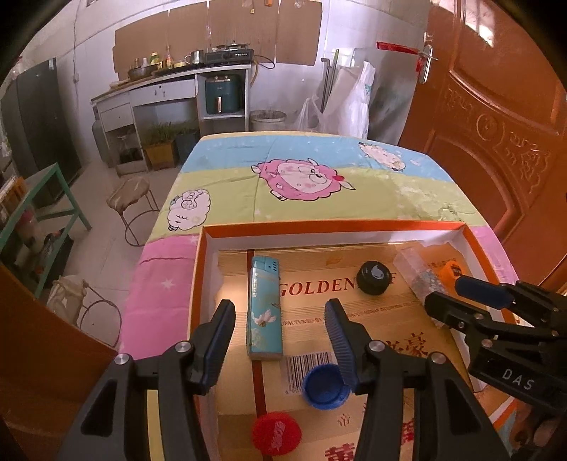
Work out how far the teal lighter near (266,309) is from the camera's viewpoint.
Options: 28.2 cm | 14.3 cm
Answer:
14.3 cm
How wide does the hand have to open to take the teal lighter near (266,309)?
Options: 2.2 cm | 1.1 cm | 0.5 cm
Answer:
2.2 cm
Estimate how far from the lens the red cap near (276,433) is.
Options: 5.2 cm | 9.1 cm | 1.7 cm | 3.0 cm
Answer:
9.1 cm
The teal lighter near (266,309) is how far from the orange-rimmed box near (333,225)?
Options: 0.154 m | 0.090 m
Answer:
0.090 m
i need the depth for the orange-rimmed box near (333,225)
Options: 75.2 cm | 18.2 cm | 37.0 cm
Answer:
18.2 cm
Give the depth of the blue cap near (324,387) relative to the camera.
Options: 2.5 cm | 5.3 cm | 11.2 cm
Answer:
11.2 cm
